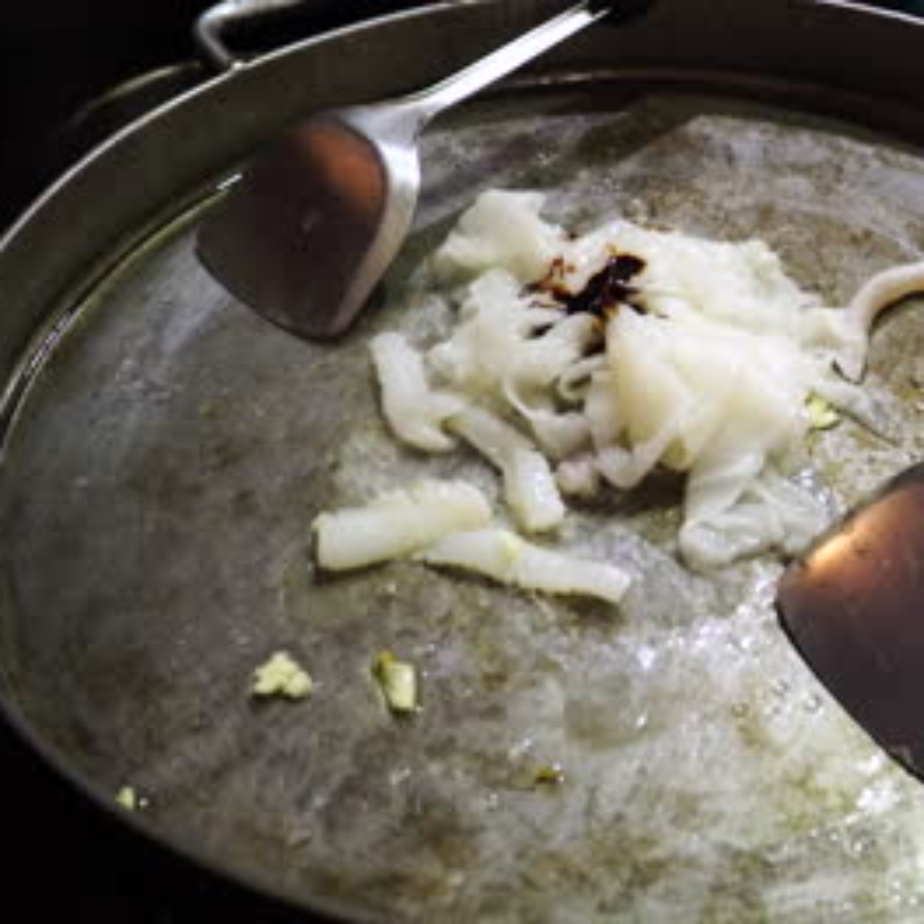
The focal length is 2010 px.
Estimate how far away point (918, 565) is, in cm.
63.9
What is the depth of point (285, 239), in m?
0.766
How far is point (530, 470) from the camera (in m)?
0.697
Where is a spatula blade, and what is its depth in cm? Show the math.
Location: (302, 229)
Edge pixels: (271, 320), (344, 124)
Size in the image = √((344 − 271)² + (320 − 124)²) = 209 px
Actual size ≈ 8.0 cm
Distance = focal length × actual size / size in the image = 2010 × 8.0 / 209 = 76.9 cm
